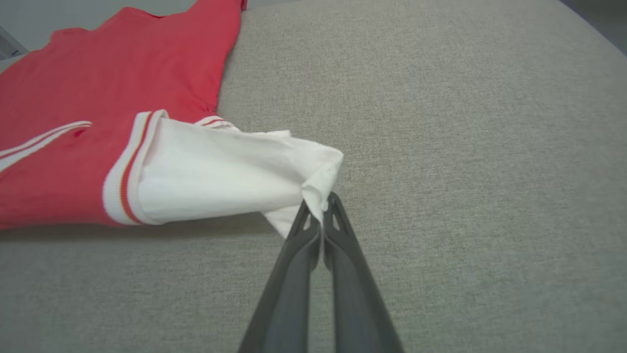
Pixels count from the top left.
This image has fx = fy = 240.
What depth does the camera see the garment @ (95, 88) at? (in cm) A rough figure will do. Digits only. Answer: 21
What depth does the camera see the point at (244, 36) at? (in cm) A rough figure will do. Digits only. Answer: 26
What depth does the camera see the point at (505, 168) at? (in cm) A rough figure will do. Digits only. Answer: 16
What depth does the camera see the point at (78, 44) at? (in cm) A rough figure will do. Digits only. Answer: 25
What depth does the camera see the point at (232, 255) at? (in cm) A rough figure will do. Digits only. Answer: 14
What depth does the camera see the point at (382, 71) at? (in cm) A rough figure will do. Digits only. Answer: 21
